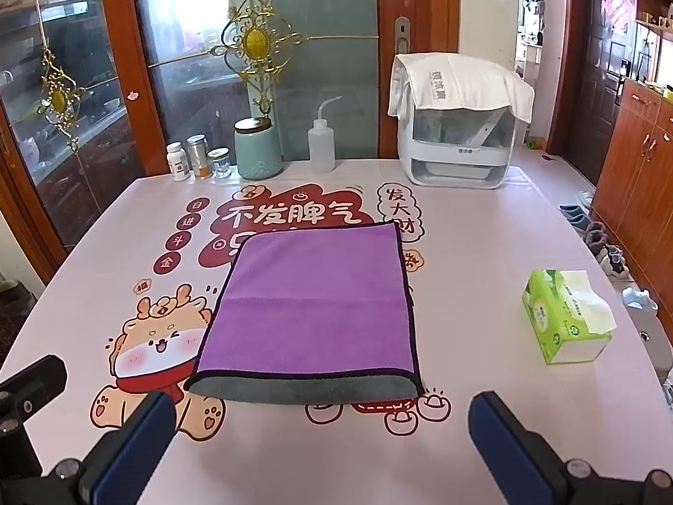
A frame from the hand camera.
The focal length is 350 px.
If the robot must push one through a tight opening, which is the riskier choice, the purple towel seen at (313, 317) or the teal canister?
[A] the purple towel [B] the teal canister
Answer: A
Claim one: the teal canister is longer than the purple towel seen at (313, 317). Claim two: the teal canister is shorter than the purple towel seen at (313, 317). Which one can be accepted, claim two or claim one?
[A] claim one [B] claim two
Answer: B
